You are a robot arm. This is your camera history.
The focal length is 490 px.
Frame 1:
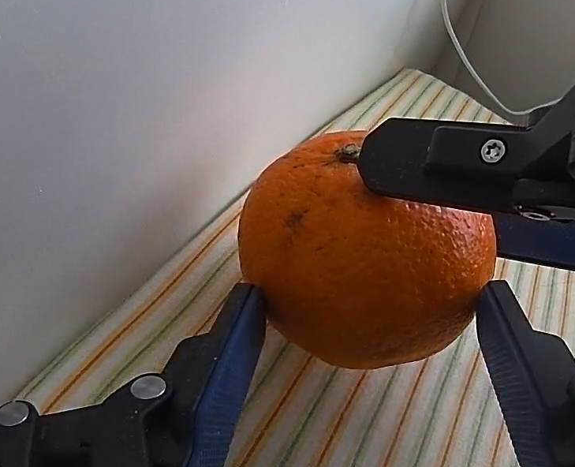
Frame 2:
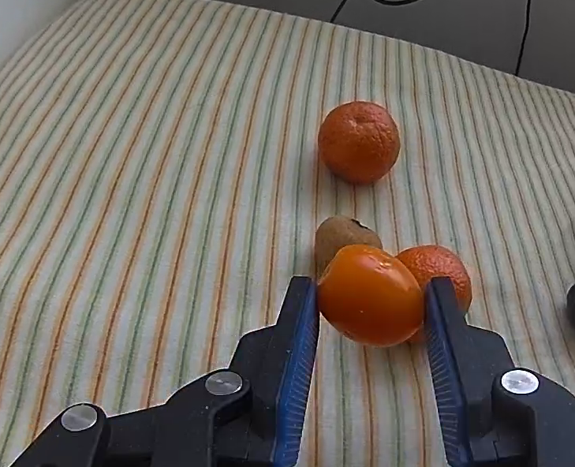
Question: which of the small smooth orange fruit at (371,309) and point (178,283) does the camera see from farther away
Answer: Probably point (178,283).

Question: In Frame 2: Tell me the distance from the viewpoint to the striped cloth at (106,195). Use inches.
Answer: The striped cloth at (106,195) sits about 8.0 inches away.

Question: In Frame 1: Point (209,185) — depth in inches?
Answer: It's 6.5 inches away.

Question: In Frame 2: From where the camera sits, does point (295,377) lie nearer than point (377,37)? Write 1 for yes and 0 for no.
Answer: 1

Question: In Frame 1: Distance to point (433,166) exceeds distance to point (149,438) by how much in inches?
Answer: My estimate is 0.9 inches.

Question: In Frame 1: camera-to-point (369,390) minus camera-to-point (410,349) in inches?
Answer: Point (369,390) is 1.6 inches farther back.

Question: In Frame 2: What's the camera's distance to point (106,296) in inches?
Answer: 6.8 inches or so.

